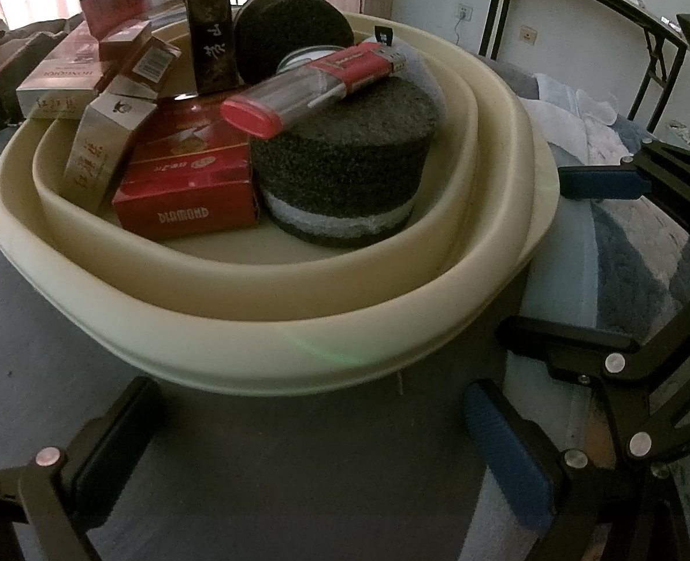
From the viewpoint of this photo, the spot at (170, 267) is 88 mm away.
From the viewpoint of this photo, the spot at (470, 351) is 141 mm away.
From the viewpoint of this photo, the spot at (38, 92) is 104 mm away.
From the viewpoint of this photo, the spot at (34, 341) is 118 mm away.
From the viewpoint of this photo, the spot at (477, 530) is 98 mm away.
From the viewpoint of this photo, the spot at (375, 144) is 103 mm away.
